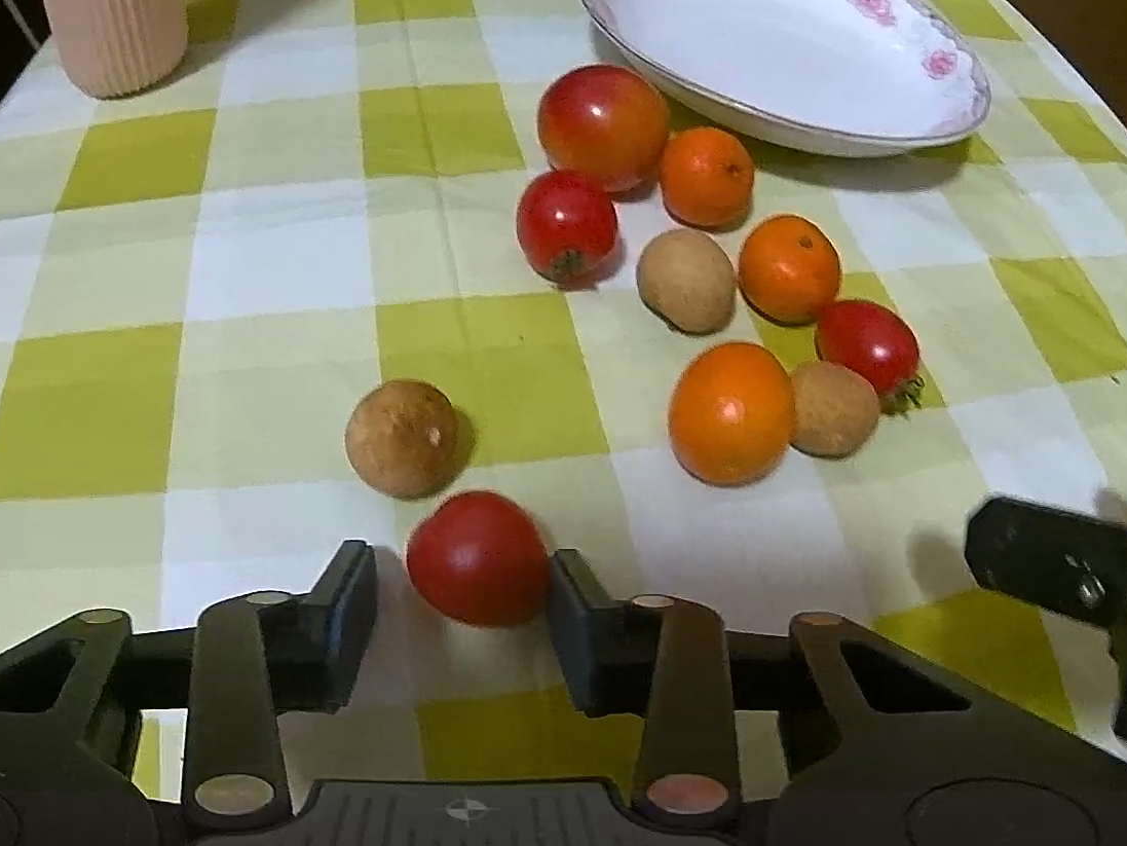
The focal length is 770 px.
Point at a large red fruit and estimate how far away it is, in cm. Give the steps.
Location: (602, 129)
Opposite edges: (543, 94), (662, 153)
Size in pixels = √((662 − 543)² + (153 − 94)²) = 133 px
Actual size ≈ 4.3 cm
Distance from the camera = focal length × actual size / size in pixels = 770 × 4.3 / 133 = 24.9 cm
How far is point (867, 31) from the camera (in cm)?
30.9
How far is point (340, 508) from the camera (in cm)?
18.1
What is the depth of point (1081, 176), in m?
0.27
